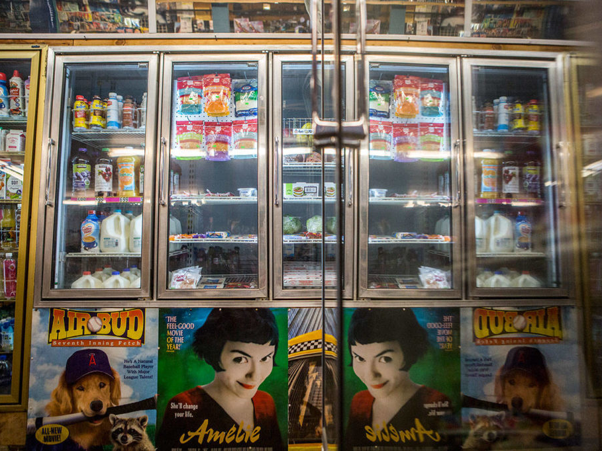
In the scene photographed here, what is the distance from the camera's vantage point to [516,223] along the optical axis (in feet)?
1.45

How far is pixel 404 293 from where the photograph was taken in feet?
2.63

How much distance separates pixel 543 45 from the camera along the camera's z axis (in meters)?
0.28

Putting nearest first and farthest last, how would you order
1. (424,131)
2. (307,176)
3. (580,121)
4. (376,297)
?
1. (580,121)
2. (424,131)
3. (376,297)
4. (307,176)

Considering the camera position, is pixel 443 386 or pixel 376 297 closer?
pixel 443 386

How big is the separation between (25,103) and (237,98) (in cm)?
133

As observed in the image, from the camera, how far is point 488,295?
36 cm

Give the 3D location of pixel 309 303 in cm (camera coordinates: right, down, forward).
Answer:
(5, 44, 182)

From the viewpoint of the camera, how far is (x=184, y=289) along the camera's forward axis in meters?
1.85

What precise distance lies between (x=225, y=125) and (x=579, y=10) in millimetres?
2028

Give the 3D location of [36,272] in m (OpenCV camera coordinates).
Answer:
(-1.47, 0.26, 1.89)

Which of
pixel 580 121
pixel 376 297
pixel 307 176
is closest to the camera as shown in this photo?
pixel 580 121

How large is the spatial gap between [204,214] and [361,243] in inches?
41.8

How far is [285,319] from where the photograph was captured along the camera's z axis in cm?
184

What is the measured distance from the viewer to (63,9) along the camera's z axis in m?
2.07

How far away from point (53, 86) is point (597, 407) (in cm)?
261

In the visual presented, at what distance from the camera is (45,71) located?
2005 millimetres

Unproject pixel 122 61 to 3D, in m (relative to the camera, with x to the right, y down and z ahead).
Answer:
(-1.06, -0.98, 1.99)

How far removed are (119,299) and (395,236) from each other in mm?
1612

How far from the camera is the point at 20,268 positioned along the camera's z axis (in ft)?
6.34

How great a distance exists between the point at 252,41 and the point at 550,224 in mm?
2107

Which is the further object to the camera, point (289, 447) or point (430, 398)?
point (289, 447)

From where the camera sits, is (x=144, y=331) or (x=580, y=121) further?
(x=144, y=331)
